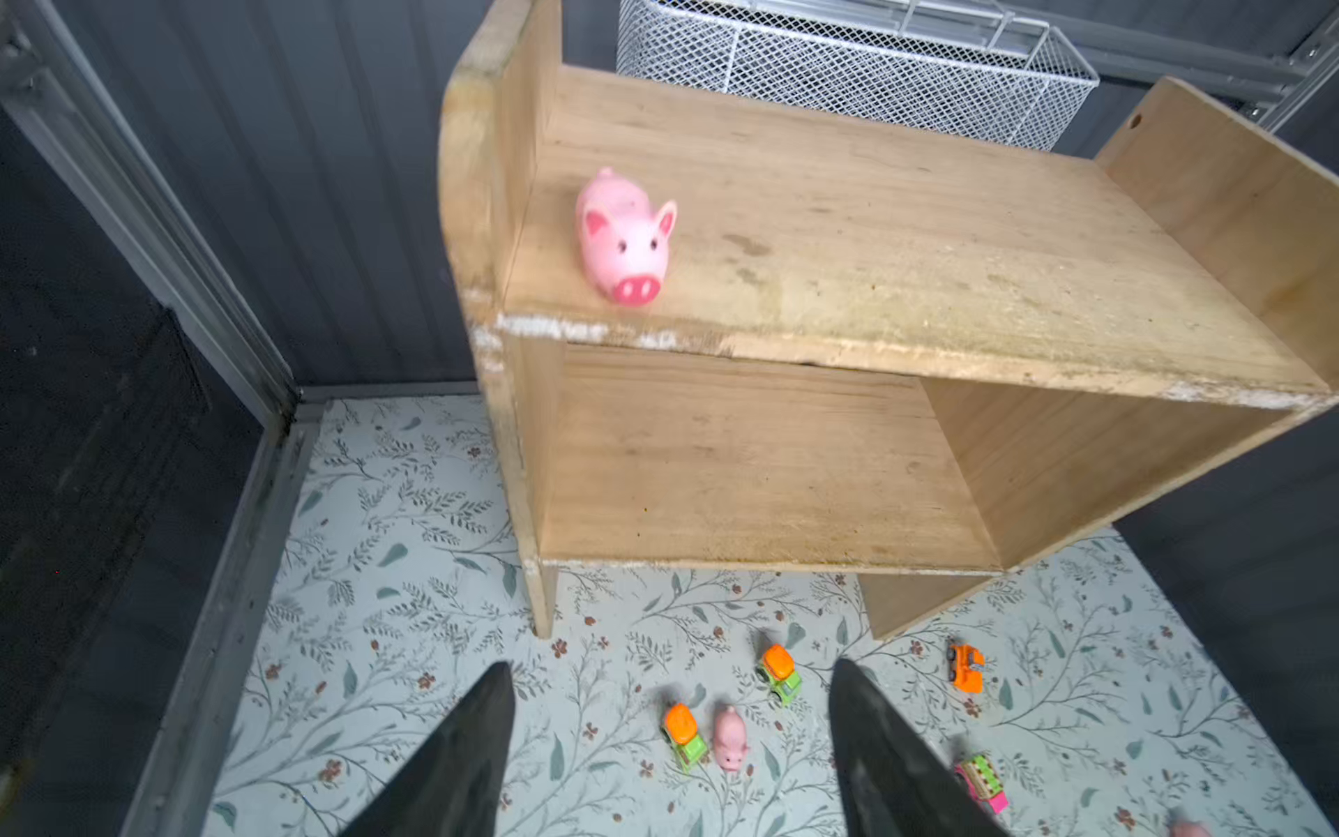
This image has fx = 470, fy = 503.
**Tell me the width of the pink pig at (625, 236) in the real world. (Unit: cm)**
3.1 centimeters.

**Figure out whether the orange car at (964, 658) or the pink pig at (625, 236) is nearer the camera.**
The pink pig.

